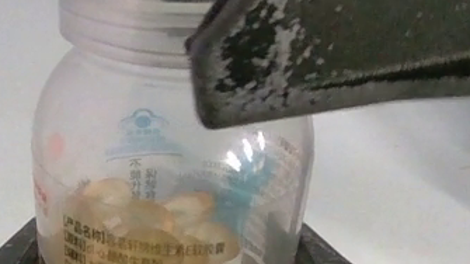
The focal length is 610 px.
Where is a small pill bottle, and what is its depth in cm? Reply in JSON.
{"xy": [169, 197], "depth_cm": 9.3}
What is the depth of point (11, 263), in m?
0.108
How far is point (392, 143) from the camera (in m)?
0.453
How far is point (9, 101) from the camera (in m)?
0.421
